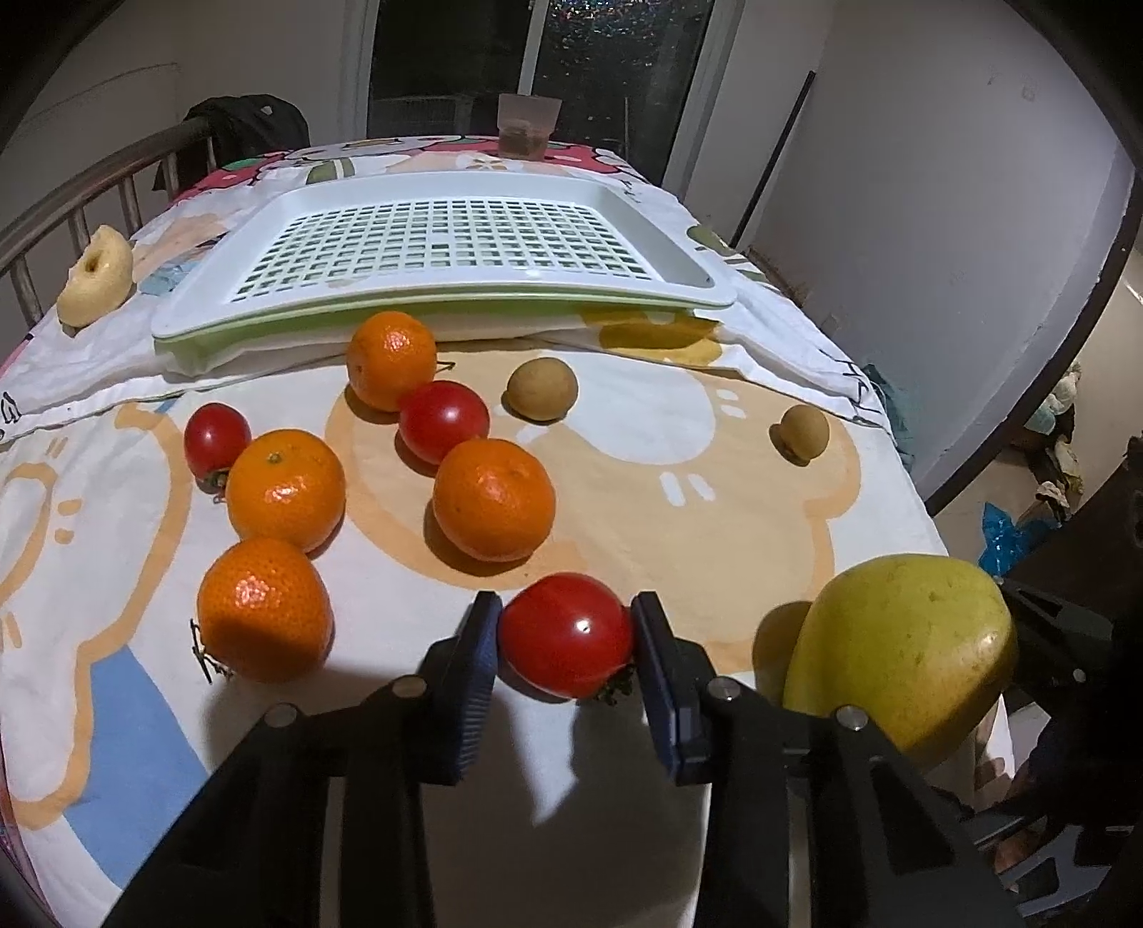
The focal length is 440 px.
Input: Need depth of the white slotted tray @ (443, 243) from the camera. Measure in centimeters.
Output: 25.0
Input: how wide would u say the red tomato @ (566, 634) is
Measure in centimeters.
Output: 3.3
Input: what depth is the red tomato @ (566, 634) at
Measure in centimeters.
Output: 10.0
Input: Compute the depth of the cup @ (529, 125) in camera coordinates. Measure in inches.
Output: 17.4
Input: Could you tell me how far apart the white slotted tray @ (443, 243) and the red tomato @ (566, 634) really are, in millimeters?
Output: 261
